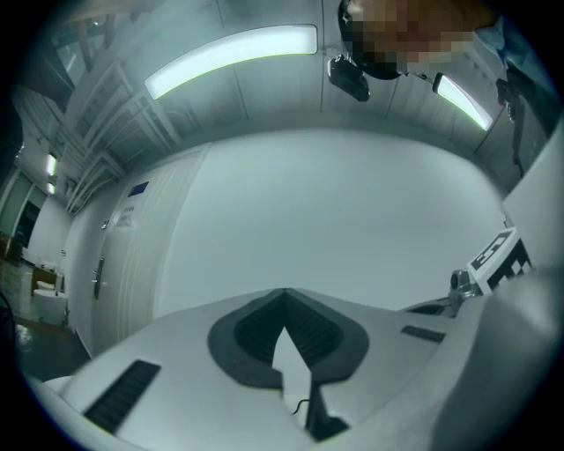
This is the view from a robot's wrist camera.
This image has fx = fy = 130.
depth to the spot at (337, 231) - 46.1 cm
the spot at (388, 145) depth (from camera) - 66.7 cm
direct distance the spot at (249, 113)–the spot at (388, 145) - 114.7 cm
